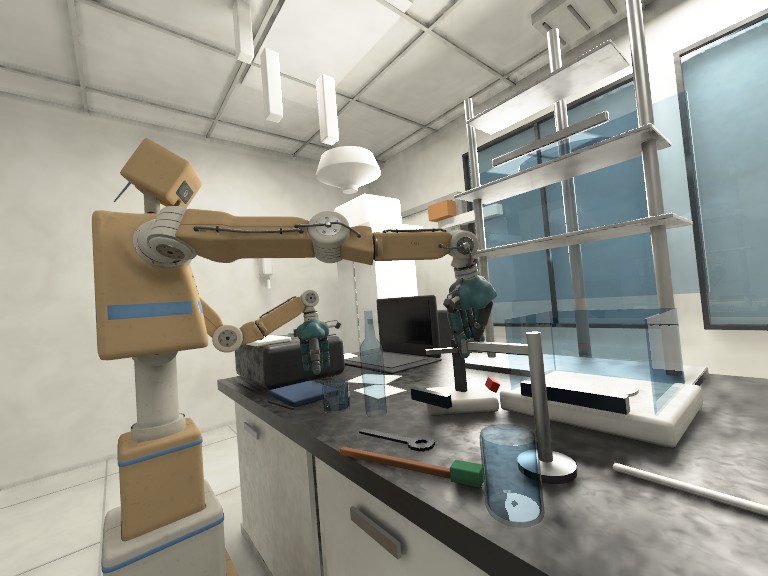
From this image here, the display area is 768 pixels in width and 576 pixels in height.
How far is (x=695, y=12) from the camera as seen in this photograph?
7.229 feet

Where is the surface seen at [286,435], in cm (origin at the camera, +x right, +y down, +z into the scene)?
(-32.5, 49.1, 110.7)

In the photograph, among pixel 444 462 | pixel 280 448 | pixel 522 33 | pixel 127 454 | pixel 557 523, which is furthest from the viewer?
pixel 522 33

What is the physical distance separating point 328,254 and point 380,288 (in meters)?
2.206

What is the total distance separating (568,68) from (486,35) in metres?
1.692

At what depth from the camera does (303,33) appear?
2374 millimetres

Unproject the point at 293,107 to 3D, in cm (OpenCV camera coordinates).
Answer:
(-89.4, -178.4, 328.3)

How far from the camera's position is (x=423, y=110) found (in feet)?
11.583

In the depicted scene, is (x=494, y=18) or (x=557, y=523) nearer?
(x=557, y=523)

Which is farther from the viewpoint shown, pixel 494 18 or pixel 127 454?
pixel 494 18

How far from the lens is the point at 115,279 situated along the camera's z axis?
765 mm

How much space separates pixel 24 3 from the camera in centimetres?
200.5

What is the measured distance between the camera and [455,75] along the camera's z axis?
3.004m

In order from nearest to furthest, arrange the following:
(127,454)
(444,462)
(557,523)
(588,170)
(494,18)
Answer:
(557,523)
(444,462)
(127,454)
(588,170)
(494,18)

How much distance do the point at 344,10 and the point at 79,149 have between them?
8.768 feet

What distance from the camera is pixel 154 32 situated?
2286 mm

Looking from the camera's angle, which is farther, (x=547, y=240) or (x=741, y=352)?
(x=741, y=352)

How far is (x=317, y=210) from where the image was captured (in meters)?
4.467

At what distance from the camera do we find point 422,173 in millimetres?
4183

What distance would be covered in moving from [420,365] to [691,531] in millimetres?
1297

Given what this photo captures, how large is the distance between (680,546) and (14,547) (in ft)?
10.092

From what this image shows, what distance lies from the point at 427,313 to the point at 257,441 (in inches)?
41.74

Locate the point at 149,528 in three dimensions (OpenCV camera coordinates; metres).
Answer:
(-0.586, 0.601, 0.830)
